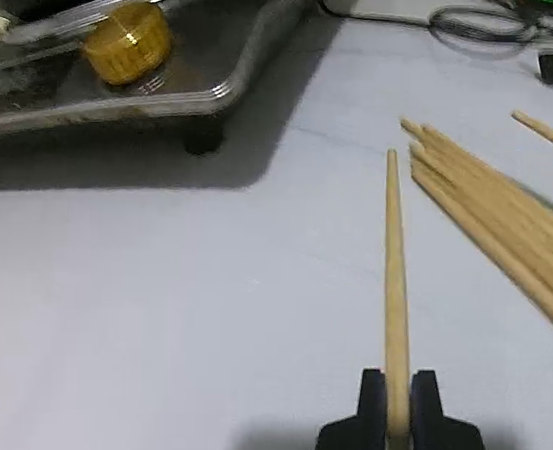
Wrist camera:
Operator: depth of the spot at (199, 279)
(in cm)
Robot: 19.2 cm
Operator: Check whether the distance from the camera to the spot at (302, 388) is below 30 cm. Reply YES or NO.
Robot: YES
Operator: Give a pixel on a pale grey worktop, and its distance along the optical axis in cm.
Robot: (101, 317), 18.6 cm
